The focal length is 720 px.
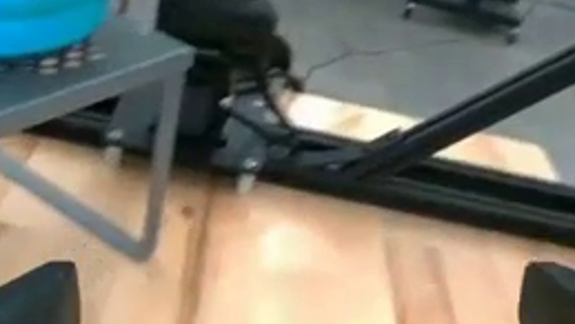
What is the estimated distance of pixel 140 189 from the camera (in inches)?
21.00

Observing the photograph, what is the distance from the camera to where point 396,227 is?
0.572 metres

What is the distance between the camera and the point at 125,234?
0.483 meters

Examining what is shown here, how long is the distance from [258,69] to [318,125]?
0.137 metres

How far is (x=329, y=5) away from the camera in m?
3.595

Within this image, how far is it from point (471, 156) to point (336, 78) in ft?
7.045

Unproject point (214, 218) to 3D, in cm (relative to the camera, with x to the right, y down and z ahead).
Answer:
(-5.5, 4.2, 52.5)

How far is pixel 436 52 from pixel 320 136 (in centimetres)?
284.9

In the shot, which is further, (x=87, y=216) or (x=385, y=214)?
(x=385, y=214)

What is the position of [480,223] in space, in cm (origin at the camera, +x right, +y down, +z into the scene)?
(15.8, 5.0, 60.1)

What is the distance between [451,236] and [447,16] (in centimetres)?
345.8

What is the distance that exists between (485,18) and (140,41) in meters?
3.705

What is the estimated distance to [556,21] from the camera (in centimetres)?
425.5

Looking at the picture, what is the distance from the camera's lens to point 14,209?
0.477m

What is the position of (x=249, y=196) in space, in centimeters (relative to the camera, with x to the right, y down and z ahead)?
(-3.0, 2.7, 55.9)

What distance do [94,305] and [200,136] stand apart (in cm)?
18.5

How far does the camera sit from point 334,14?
11.491ft

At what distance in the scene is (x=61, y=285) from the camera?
0.315ft

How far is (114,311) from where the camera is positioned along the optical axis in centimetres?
42.2
